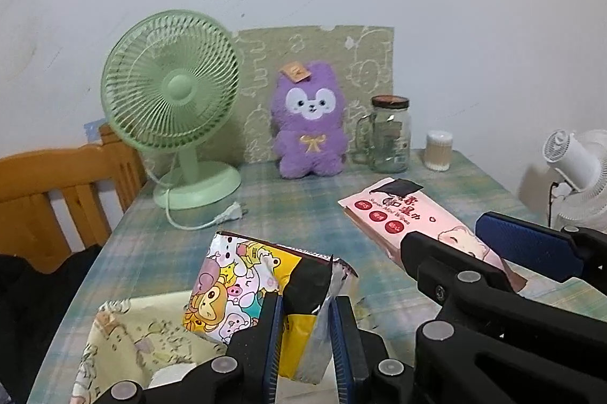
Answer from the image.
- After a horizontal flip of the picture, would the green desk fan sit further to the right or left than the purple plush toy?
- Right.
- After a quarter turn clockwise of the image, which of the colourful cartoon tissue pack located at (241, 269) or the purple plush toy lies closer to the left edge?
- The colourful cartoon tissue pack.
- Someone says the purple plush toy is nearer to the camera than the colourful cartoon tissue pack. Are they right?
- No.
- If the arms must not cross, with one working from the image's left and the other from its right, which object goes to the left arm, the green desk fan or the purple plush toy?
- The green desk fan.
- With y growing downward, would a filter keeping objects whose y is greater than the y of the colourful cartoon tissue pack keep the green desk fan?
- No.
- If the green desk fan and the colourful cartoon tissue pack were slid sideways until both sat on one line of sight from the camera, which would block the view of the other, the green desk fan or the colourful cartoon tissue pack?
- The colourful cartoon tissue pack.
